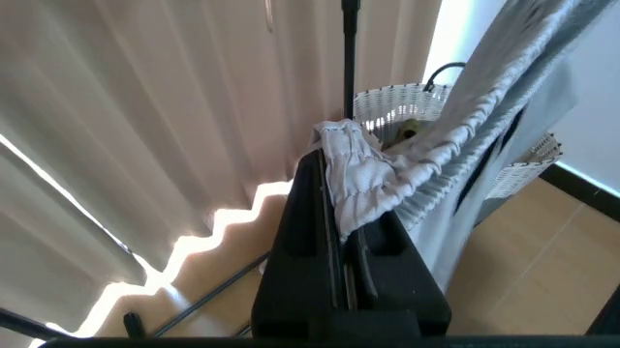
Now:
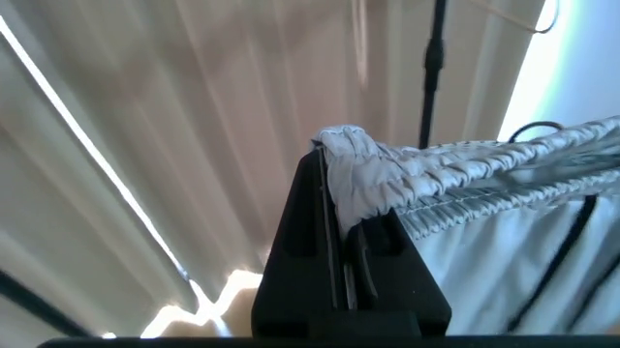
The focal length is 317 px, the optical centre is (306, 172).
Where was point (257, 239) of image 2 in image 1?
[199, 202]
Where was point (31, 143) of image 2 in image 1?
out of view
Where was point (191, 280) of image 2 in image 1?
[133, 253]
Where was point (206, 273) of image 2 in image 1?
[150, 244]
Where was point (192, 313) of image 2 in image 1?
[140, 285]
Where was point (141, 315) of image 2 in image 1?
[83, 297]
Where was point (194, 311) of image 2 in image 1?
[142, 283]
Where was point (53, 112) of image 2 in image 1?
out of view
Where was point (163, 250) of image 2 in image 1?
[95, 226]
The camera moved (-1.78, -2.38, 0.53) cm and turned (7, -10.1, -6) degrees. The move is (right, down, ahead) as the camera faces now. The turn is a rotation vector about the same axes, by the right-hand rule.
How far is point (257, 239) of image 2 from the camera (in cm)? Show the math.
Match in image 1: (199, 202)
Lens distortion: small
With the camera's turn undone = (199, 202) rotated by (-7, 10.1, 6) degrees = (253, 231)
Parallax in y = 231 − 239 = -8 px, too small to triangulate
Depth by eye ≈ 103.8 cm
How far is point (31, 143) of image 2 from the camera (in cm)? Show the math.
Match in image 1: out of view, so can't triangulate
Depth by eye ≈ 62.3 cm
